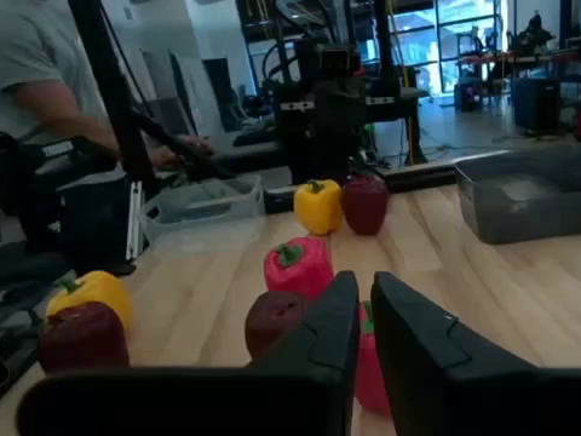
If the image were flipped top-to-bottom, would the yellow bell pepper at x=97, y=286 lie to the left or right of the red pepper at x=298, y=265?
Answer:
Left
Relative to the dark grey bin at x=535, y=199, is the camera's pointing error a leftward one?
Answer:
Yes
To avoid crossing, the arm entering from the image's left edge should take which object, the red pepper at x=298, y=265 or the yellow bell pepper at x=97, y=286?
Answer:
The yellow bell pepper
The dark grey bin at x=535, y=199 sits toward which compass direction, east or west, if this photo was taken with the camera level and looking south?
Answer:
West
